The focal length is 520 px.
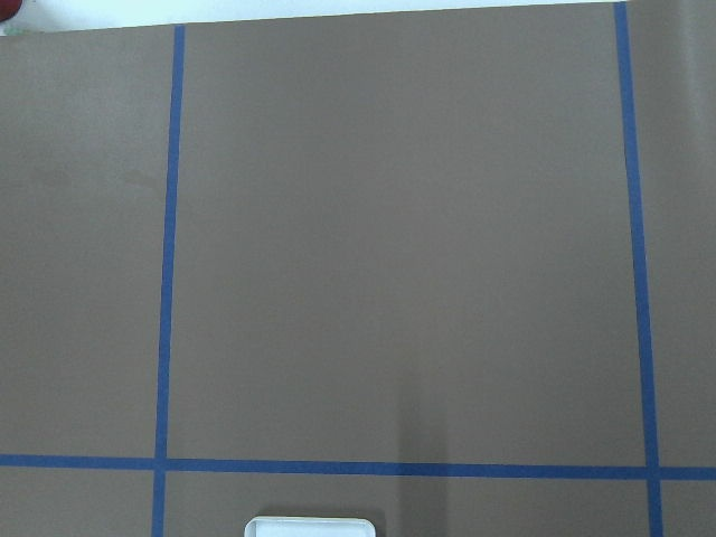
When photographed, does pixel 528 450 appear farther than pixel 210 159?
No

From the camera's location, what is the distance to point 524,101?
1.486ft

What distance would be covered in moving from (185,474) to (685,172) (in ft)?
1.607

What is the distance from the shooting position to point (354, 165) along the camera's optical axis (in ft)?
1.507

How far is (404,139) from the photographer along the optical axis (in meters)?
0.458

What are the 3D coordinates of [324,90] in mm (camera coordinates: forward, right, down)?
(470, -30, -164)

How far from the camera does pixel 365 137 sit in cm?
46.1

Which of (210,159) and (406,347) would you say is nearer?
(406,347)

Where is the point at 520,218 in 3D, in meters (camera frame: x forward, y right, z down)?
(0.440, 0.137, -0.045)

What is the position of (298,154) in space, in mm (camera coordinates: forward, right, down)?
(465, -54, -104)

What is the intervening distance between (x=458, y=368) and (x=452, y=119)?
216 millimetres

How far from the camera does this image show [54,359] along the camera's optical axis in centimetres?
46.1

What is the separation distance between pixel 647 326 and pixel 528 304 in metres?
0.095

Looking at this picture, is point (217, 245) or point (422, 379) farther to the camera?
point (217, 245)

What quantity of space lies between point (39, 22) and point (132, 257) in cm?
40.0

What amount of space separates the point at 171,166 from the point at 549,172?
0.335m

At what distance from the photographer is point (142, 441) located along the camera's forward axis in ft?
1.461

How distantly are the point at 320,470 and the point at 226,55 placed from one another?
38.0cm

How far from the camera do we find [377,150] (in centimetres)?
45.9

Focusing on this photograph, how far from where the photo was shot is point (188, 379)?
1.471 ft

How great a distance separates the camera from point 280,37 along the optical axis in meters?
0.481
